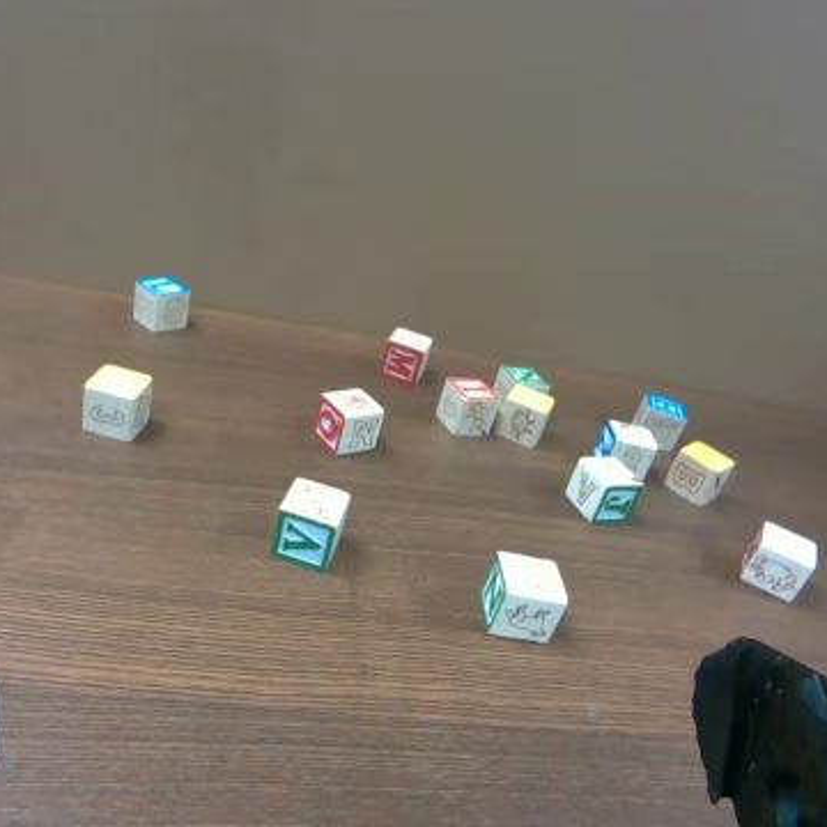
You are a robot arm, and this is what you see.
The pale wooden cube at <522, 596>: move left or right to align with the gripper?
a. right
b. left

b

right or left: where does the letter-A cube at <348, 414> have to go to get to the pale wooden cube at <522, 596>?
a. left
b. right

b

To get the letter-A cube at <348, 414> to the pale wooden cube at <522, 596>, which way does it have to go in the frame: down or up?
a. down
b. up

a

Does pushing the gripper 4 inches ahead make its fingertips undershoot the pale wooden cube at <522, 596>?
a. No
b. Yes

b

